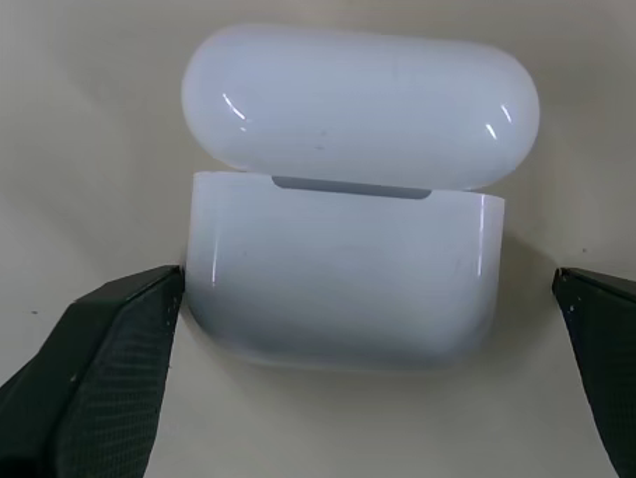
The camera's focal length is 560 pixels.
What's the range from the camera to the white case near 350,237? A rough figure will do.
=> 8 centimeters.
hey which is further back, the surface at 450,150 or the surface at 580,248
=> The surface at 580,248.
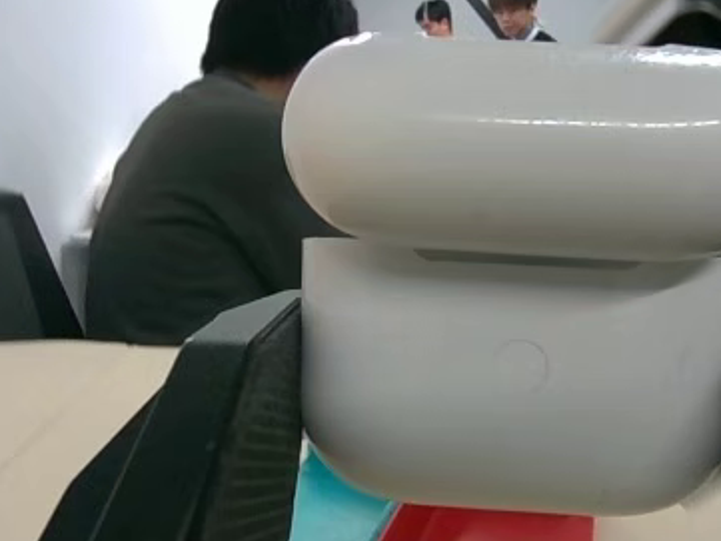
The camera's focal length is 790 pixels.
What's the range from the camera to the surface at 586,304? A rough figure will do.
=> 8 centimeters.
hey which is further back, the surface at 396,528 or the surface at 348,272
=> The surface at 396,528.
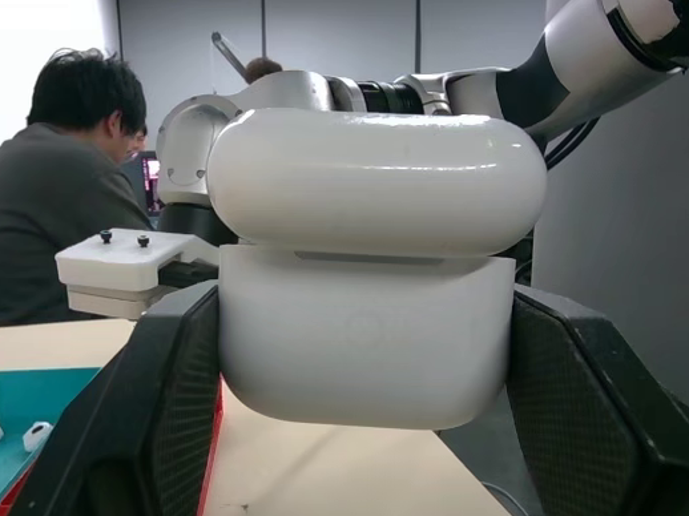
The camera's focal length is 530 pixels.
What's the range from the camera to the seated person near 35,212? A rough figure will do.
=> 86 centimeters.
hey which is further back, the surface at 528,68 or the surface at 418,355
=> The surface at 528,68.
